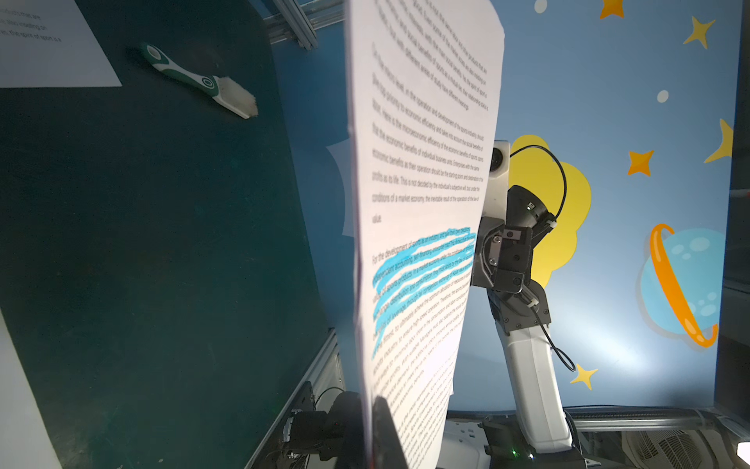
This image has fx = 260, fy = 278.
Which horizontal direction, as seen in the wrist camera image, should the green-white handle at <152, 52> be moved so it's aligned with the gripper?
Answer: right
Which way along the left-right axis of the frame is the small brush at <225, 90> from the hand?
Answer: left
